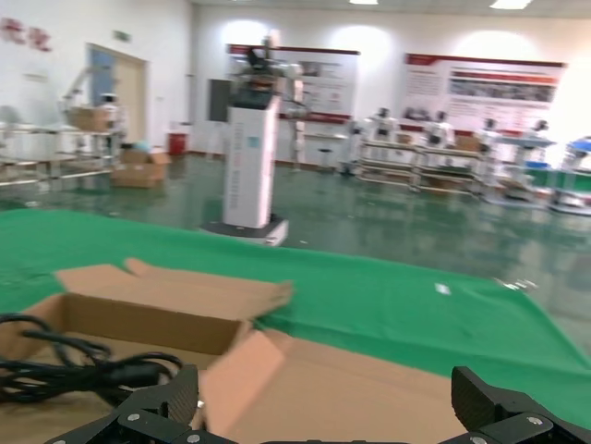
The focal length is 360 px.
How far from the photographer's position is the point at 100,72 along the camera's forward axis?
5210 millimetres

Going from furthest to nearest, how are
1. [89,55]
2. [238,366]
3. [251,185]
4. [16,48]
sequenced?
[89,55] > [16,48] > [251,185] > [238,366]

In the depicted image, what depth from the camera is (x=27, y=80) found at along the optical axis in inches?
171.30

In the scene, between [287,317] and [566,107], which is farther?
[566,107]

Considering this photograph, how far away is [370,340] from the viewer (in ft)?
1.661

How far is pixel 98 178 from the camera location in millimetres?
4854

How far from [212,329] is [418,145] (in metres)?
5.616

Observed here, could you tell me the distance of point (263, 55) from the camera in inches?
98.41

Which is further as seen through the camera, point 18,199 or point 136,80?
point 136,80

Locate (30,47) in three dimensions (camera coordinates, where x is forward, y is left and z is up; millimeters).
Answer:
(4338, 3232, 2138)

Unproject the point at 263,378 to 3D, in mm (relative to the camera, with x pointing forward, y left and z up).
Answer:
(388, 36, -166)

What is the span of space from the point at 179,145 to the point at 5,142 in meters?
3.021

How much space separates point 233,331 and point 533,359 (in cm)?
40.8

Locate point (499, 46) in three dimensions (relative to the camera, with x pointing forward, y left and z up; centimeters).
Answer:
(564.8, -318.3, 279.9)

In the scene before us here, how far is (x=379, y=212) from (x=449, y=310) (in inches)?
152.09

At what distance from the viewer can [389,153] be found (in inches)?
234.43

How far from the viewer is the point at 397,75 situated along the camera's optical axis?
605.5 cm

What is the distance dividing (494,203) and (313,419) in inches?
223.67

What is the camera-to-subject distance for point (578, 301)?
2.525m

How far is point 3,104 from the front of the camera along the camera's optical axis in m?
4.157

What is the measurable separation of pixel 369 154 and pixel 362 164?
208 mm

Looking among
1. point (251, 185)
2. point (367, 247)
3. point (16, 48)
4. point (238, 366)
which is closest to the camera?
point (238, 366)
